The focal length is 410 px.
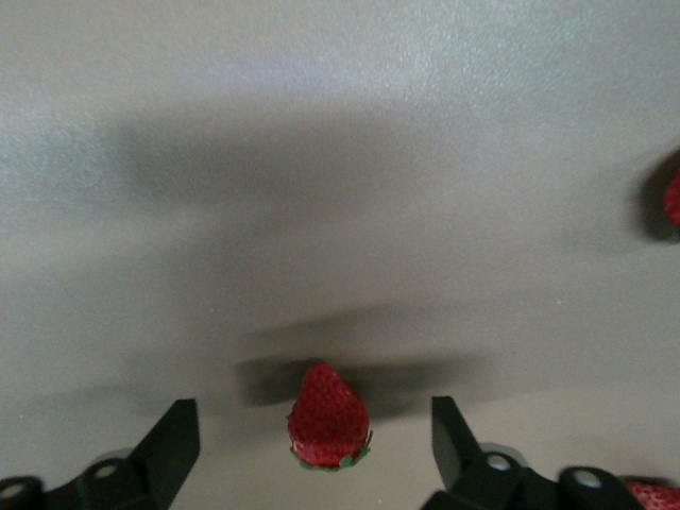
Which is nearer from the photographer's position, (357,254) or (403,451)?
(357,254)

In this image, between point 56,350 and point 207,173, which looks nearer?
point 207,173

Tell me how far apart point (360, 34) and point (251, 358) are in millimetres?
118

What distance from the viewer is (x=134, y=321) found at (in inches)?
5.96

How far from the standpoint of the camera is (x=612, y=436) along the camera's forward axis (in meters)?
0.170

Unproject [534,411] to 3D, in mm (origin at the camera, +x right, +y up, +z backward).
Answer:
(78, -63, -166)

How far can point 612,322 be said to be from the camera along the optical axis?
152mm

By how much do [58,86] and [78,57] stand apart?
0.036 feet

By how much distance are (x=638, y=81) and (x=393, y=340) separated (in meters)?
0.115

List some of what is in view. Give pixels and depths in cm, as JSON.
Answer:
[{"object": "red strawberry", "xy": [329, 418], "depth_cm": 14.9}]

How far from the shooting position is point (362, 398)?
164 millimetres

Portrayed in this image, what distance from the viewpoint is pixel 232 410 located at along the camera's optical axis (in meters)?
0.166

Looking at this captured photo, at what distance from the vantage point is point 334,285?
0.147 m

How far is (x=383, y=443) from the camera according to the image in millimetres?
171

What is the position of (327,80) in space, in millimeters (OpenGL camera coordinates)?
(-4, 53, -124)

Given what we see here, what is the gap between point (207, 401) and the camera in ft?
0.537

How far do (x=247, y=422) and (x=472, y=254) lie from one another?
111 millimetres

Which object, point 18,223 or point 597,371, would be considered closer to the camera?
point 18,223
